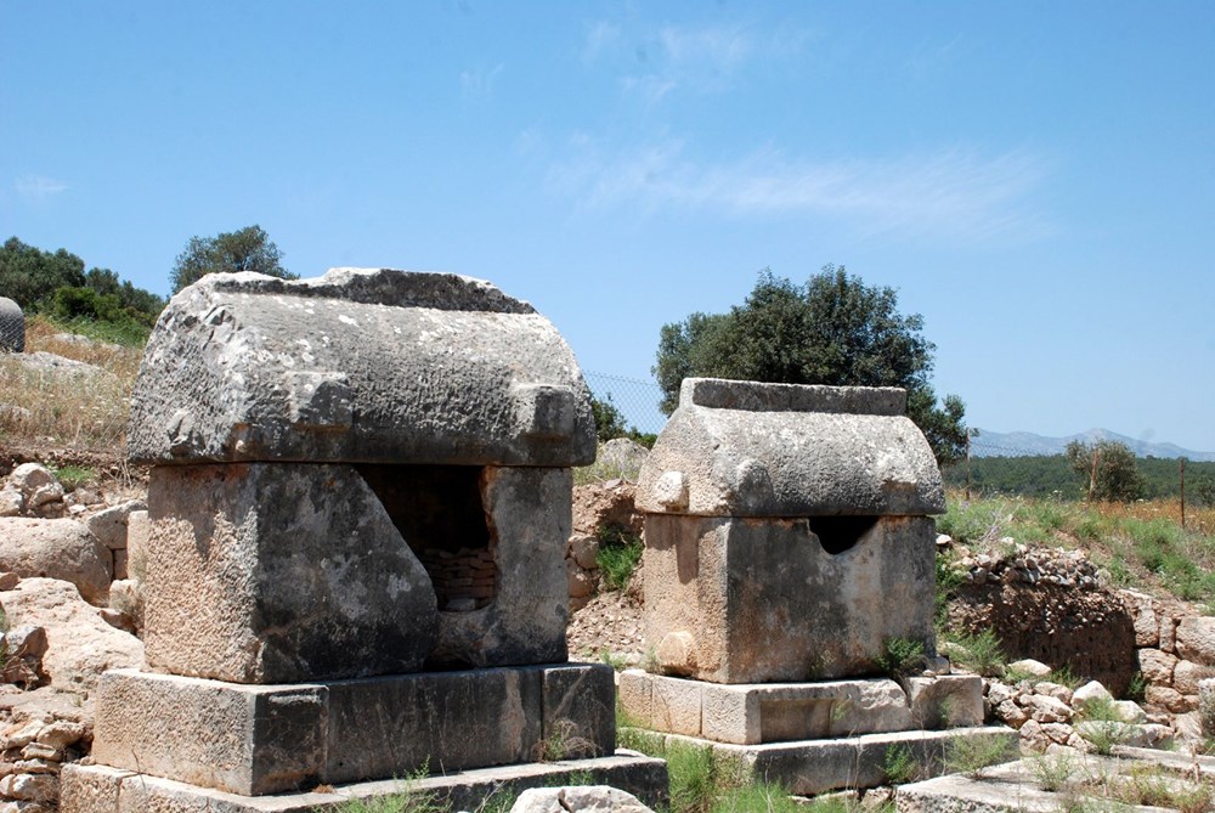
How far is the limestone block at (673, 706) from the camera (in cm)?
685.2
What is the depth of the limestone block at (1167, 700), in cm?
1093.8
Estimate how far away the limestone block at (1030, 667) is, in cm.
919.5
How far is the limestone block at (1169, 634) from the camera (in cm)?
1135.2
